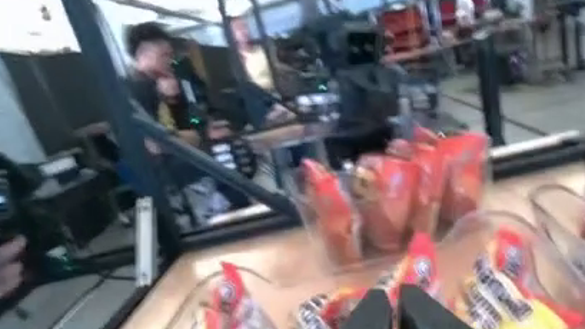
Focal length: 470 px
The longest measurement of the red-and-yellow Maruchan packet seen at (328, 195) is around 0.139 m.
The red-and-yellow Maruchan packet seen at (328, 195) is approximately 0.049 m in width.
